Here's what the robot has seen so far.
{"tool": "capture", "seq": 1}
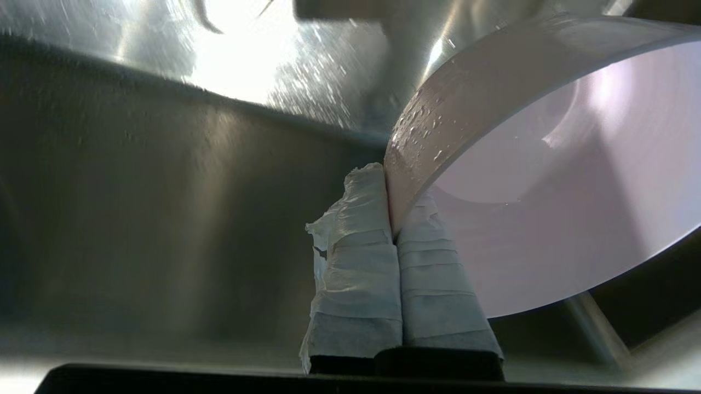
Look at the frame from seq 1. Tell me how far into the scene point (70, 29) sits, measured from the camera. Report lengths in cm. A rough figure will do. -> Roughly 25 centimeters
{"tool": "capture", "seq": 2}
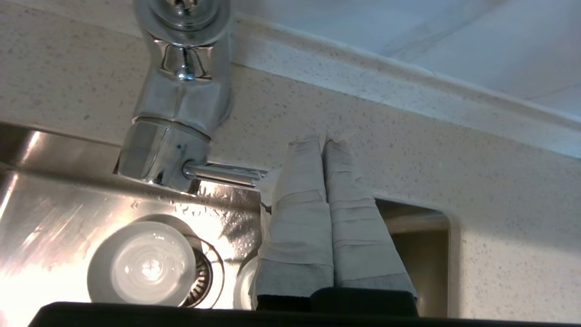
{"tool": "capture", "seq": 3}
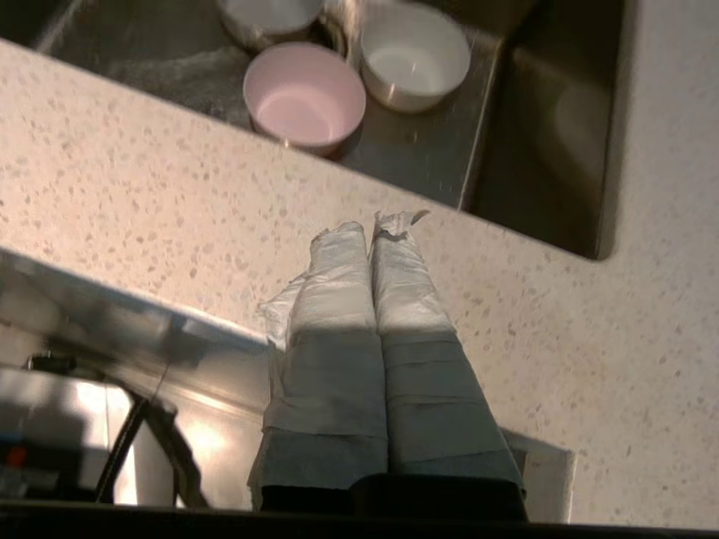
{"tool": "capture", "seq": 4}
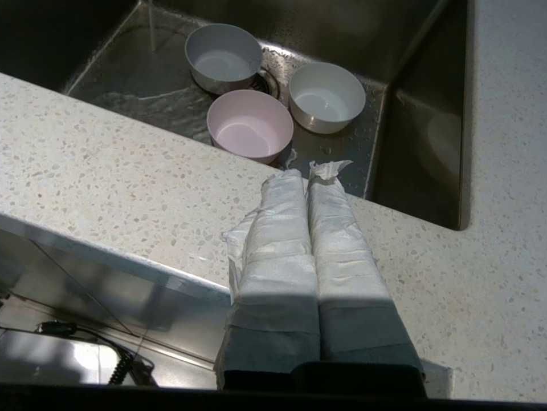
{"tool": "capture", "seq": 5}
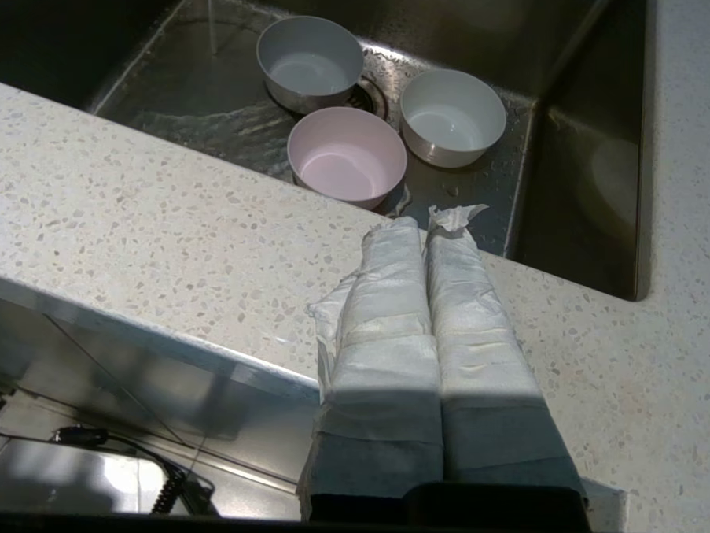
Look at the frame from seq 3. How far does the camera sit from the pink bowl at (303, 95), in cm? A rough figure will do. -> Roughly 52 centimeters
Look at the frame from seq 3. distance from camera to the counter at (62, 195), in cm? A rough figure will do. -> Roughly 21 centimeters
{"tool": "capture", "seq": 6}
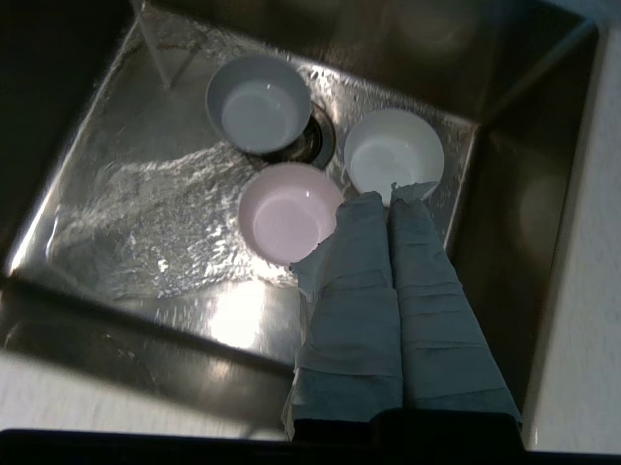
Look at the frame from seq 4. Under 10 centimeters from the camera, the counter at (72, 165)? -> No
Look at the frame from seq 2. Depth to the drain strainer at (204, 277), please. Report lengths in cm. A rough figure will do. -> Roughly 40 centimeters
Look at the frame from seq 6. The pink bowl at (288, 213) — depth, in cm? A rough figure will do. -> Roughly 51 centimeters
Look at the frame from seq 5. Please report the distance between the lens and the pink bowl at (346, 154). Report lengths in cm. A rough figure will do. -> Roughly 56 centimeters
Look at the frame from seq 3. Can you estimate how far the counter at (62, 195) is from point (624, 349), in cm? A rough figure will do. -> Roughly 28 centimeters
